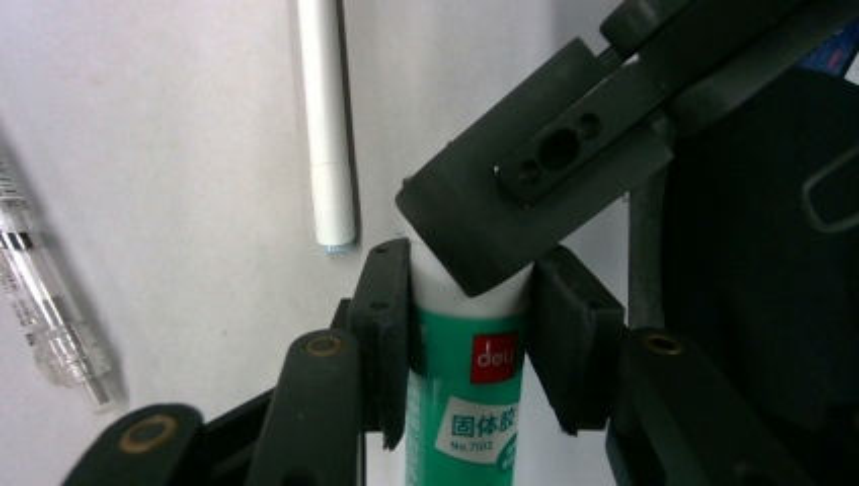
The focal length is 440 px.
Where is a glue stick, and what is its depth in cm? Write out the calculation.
Position in the image: (466, 375)
Endpoints: (420, 361), (522, 364)
Size in pixels = sqrt((522 - 420)^2 + (364 - 361)^2) = 102 px
Physical size: about 2.0 cm
Depth = focal length * physical size / size in pixels = 440 * 2.0 / 102 = 8.6 cm
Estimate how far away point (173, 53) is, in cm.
14.7
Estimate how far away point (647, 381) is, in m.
0.060
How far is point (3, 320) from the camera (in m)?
0.137
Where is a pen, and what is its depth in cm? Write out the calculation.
Position in the image: (67, 351)
Endpoints: (10, 301), (59, 277)
Size in pixels = sqrt((59 - 10)^2 + (301 - 277)^2) = 55 px
Physical size: about 1.6 cm
Depth = focal length * physical size / size in pixels = 440 * 1.6 / 55 = 12.8 cm
